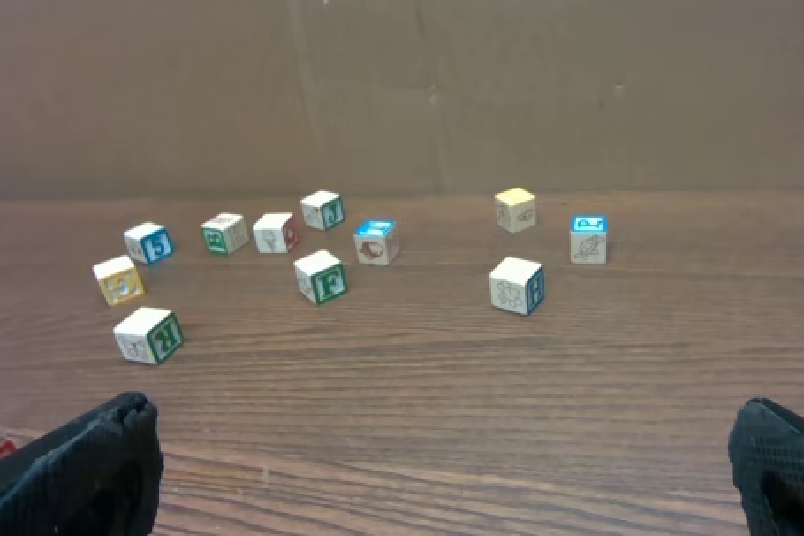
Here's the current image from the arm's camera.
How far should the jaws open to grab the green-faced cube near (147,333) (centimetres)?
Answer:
about 4.5 centimetres
